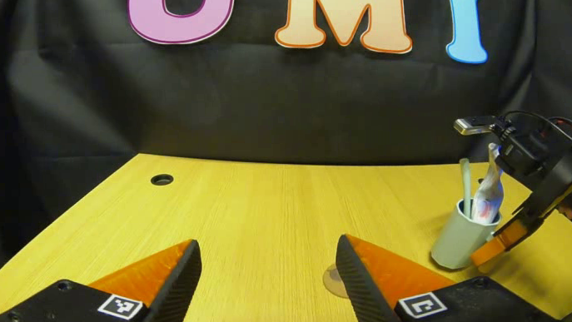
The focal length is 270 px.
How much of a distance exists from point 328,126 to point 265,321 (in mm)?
511

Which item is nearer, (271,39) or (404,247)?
(404,247)

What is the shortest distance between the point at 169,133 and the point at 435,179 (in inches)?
28.07

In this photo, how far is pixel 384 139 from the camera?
680 millimetres

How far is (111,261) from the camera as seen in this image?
0.998ft

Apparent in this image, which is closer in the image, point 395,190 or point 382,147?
point 395,190

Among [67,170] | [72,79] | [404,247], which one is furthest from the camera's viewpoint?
[67,170]

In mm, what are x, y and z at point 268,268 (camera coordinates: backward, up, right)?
(-358, -178, -23)

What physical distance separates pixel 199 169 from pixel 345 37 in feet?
1.620

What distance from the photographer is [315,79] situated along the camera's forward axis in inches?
22.80

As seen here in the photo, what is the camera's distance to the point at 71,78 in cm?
49.2

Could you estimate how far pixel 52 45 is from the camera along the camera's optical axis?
0.427m

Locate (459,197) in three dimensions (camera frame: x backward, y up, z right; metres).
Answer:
(-0.543, -0.114, 0.417)

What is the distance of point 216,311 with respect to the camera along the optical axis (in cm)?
27.0

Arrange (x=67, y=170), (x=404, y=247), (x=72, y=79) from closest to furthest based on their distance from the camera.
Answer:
(x=404, y=247) → (x=72, y=79) → (x=67, y=170)

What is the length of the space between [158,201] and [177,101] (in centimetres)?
27.4

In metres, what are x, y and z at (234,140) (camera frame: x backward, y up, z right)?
(-0.648, 0.057, -0.128)

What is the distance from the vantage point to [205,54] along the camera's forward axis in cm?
52.6

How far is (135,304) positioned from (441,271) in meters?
0.417

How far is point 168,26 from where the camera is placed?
47.7cm

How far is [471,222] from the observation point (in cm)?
28.5

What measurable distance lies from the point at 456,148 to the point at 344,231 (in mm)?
548
